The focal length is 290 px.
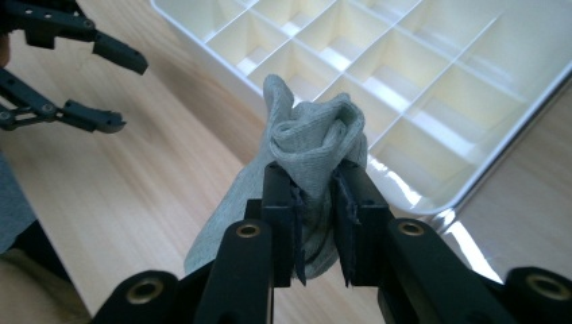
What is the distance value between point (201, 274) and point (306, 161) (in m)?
0.042

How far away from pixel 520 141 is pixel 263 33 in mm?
247

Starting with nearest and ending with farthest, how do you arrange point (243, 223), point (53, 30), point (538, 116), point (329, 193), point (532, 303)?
point (532, 303) < point (243, 223) < point (329, 193) < point (53, 30) < point (538, 116)

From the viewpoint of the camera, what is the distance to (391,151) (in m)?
0.254

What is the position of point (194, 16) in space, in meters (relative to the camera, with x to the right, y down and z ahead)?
(-0.092, -0.147, 0.296)

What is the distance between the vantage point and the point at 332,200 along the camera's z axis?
94 mm

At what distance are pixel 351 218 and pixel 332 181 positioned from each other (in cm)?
2.0

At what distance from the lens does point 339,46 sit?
301 mm

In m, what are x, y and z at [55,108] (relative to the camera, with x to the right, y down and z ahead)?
(-0.158, -0.036, 0.200)

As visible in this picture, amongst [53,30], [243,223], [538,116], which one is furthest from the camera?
[538,116]

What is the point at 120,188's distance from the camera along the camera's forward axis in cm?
27.7

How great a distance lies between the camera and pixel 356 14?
26.7cm

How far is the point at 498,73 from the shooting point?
266mm

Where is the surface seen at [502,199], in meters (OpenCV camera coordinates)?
(0.171, 0.030, 0.230)

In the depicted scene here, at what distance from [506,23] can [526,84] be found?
56 mm

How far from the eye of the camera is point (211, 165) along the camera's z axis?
0.273 meters

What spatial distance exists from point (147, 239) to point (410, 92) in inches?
10.65

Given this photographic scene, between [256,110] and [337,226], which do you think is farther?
[256,110]

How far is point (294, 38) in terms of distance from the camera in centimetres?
25.7

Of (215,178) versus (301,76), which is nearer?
(215,178)

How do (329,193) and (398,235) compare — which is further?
(329,193)

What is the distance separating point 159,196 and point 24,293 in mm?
143

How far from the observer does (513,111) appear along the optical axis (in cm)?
21.9
